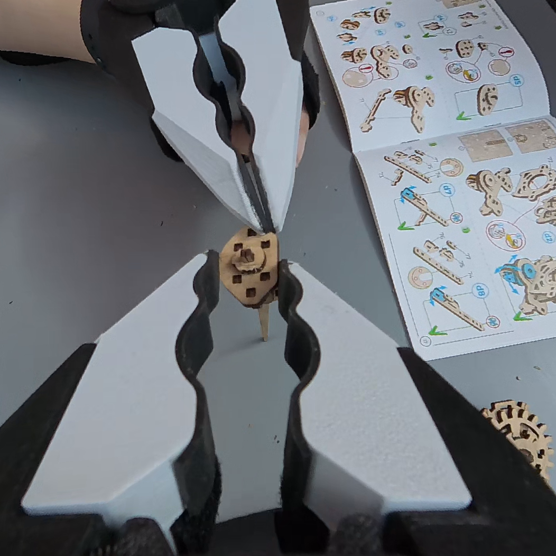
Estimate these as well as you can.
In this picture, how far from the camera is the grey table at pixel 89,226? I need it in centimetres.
29.6 cm

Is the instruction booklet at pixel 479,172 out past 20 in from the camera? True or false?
false

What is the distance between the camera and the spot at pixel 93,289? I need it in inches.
10.9 in

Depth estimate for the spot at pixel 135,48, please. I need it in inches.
7.0 in

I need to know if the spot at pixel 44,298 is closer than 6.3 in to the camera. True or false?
false

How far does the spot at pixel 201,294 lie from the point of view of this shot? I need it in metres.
0.113 m

